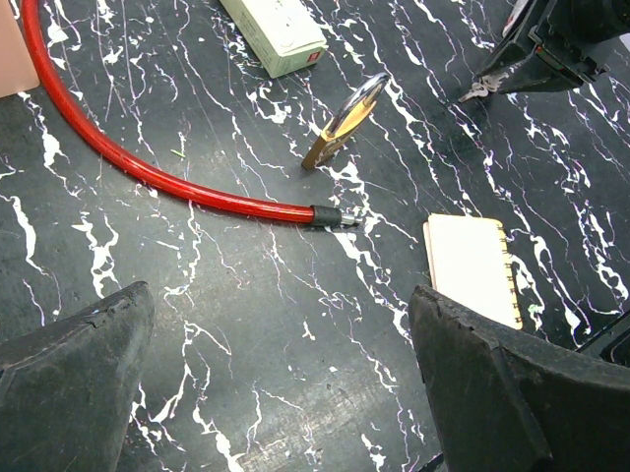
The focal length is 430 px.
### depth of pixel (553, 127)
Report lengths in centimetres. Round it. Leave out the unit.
51

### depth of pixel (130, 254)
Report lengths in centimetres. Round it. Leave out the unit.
31

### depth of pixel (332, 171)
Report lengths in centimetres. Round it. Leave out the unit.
39

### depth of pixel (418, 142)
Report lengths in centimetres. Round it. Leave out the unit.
43

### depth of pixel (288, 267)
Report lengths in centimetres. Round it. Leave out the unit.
35

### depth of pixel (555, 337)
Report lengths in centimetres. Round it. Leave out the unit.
41

